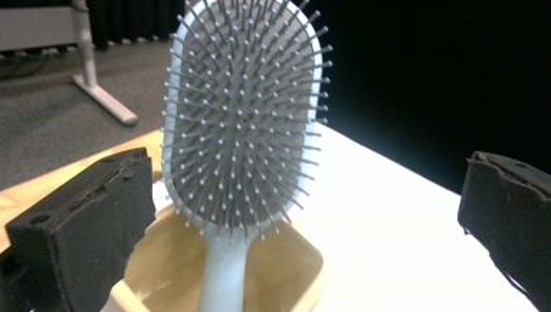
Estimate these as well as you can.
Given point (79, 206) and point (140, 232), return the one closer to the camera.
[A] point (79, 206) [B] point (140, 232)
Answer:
[A] point (79, 206)
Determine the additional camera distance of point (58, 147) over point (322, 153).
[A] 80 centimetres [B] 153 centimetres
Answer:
[A] 80 centimetres
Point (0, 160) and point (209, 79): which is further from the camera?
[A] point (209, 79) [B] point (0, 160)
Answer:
[B] point (0, 160)
